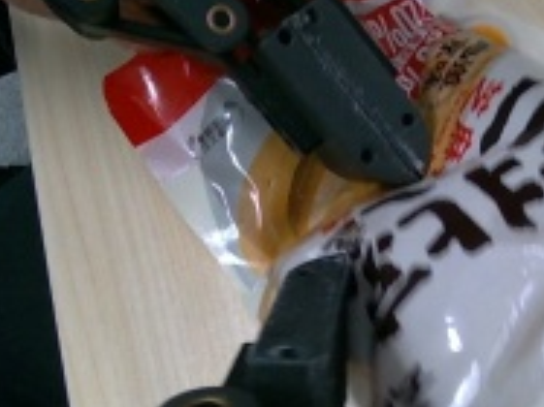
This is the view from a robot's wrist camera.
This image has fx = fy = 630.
At what distance from the camera does pixel (394, 396) appear (millimeters)? 76mm
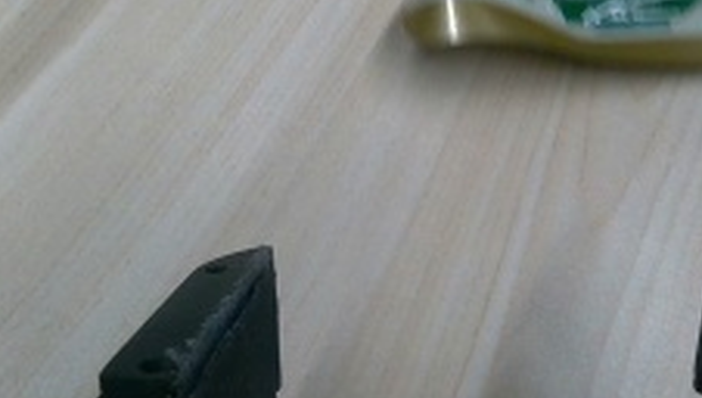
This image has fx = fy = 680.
At what distance from the camera does pixel (4, 97) appear (millimeters)? 148mm
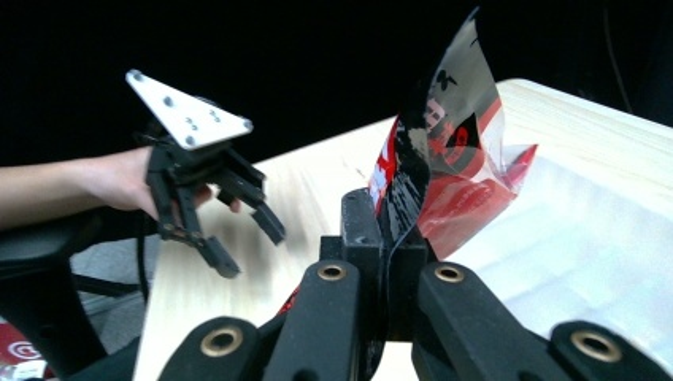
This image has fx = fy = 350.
At what distance from the camera does pixel (524, 296) appear (millimeters)? 262mm
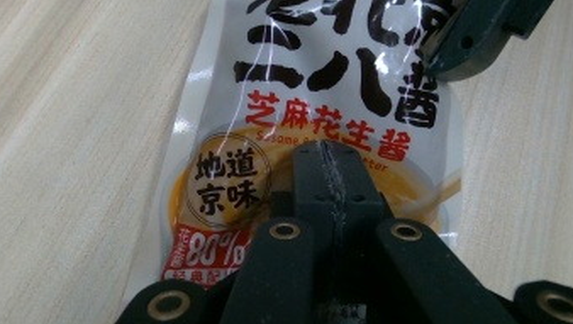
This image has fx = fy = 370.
At what distance from the camera does pixel (534, 2) appear (millimeters)? 88mm
